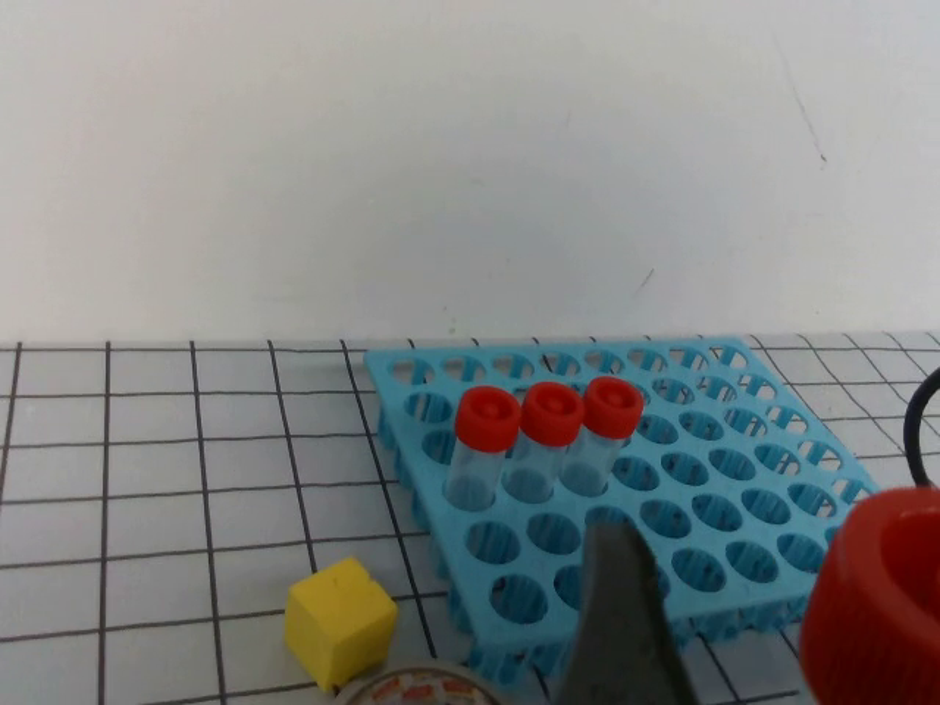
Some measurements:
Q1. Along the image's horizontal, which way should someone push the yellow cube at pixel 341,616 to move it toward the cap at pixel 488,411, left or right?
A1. Right

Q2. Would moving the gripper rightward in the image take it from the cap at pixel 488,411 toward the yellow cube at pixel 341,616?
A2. No

